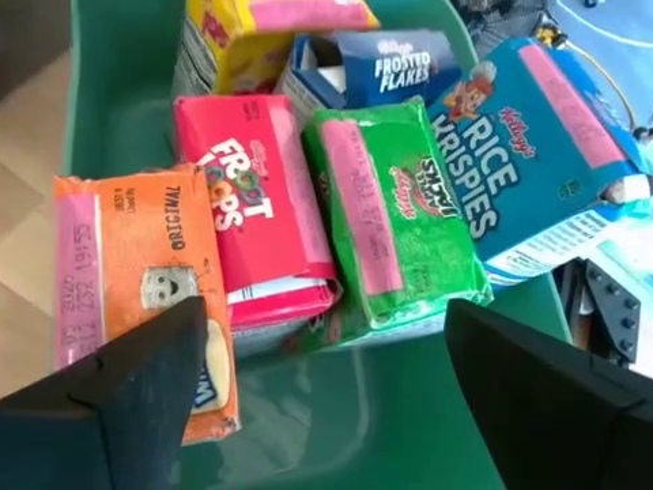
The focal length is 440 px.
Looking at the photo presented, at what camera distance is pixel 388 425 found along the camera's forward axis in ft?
0.827

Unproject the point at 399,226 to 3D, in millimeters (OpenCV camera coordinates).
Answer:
(22, -6, 138)

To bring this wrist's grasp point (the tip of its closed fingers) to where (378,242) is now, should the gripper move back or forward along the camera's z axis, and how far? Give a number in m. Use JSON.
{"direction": "forward", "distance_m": 0.023}

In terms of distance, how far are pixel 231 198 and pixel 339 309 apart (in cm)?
4.7

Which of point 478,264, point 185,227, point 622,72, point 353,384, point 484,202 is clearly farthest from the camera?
point 622,72

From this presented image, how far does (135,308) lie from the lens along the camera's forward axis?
0.103 metres

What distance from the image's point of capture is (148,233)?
11.1cm

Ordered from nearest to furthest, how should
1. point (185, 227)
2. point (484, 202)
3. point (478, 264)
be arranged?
point (185, 227)
point (478, 264)
point (484, 202)

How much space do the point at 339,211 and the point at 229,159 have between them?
1.43 inches

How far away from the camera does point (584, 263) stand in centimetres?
37.3

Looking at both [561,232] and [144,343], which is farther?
[561,232]

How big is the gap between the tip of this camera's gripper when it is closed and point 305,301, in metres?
0.014

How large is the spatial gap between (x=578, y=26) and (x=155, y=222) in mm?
3122

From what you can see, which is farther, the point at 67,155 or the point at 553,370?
the point at 67,155

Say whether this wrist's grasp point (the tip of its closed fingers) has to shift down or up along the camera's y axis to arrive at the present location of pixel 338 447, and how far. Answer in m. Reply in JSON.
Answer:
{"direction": "down", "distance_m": 0.095}

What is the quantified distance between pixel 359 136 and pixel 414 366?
0.469 feet

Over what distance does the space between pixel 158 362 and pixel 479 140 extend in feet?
0.470

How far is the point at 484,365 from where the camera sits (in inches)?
3.62

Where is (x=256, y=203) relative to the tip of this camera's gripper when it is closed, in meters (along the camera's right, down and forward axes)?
(-0.021, -0.030, 0.015)

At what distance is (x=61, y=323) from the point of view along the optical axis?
0.325 ft

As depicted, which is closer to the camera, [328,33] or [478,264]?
[478,264]

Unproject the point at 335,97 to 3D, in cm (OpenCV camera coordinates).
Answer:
(0.3, -5.5, 16.6)

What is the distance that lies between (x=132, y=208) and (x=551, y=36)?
279.0 cm

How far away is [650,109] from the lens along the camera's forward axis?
2.612m

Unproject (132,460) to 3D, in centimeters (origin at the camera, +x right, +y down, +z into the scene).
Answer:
(-3.0, 3.3, 6.6)

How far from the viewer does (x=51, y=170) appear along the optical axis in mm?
229

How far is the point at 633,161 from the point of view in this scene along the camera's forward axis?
0.479 ft
